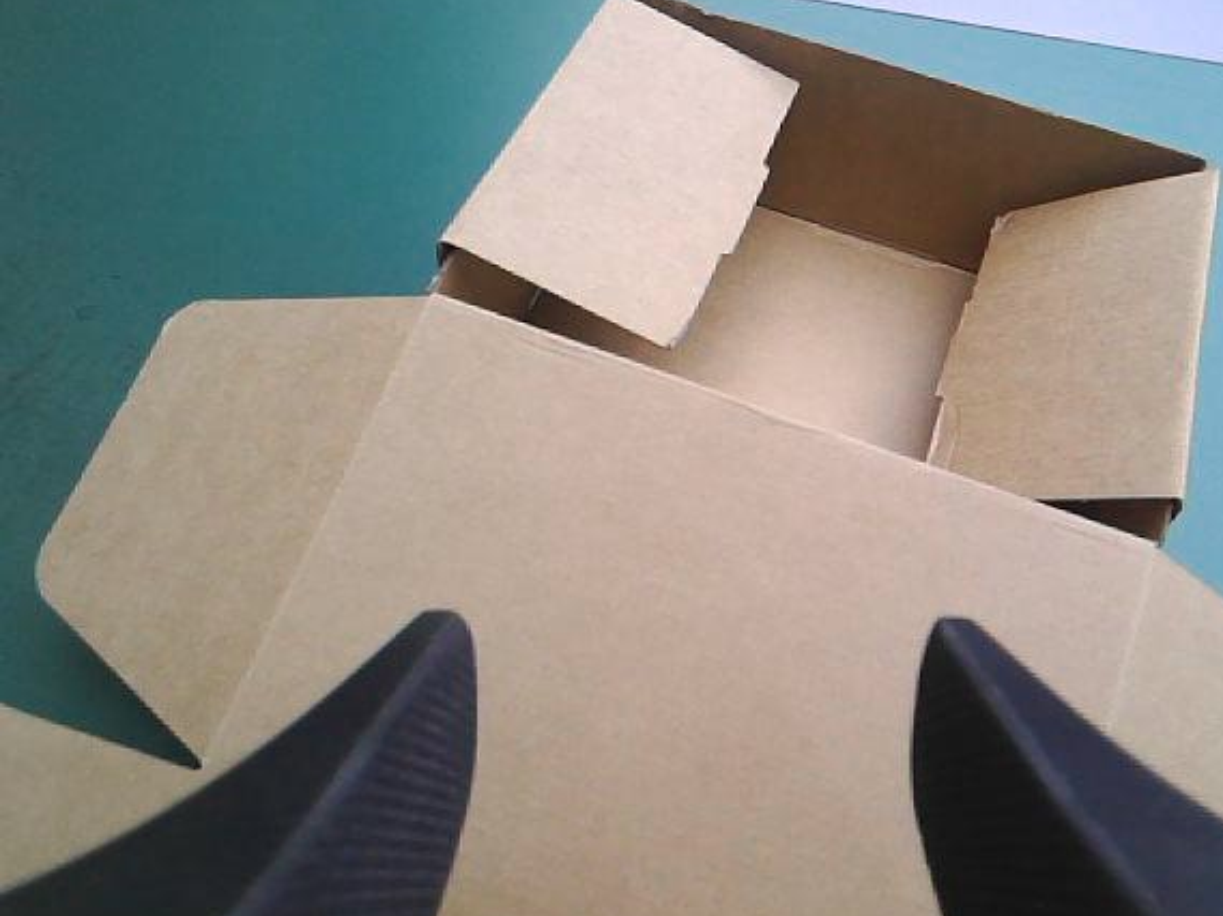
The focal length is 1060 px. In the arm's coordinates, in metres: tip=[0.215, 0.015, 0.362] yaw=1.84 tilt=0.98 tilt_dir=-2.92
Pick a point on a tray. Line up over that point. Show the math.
Tray: at (860, 332)
Going straight down, the gripper lands: below the image
Gap right in the image ≈ 0.100 m
Gap up in the image ≈ 0.272 m
Image right, in the arm's axes = (cos(yaw), sin(yaw)) = (cos(1.84), sin(1.84)) = (-0.266, 0.964)
Image up, in the arm's axes = (-sin(yaw), cos(yaw)) = (-0.964, -0.266)
Move = gap right × image right + gap up × image up = 0.100 × (-0.266, 0.964) + 0.272 × (-0.964, -0.266) = (-0.289, 0.024) m
Goal = tip + move = (0.215, 0.015) + (-0.289, 0.024) = (-0.074, 0.039) m
Distance to move = √((-0.289)² + 0.024²) = 0.290 m
Already lined up (within 0.02 m)? 0.290 ≥ 0.02, so no
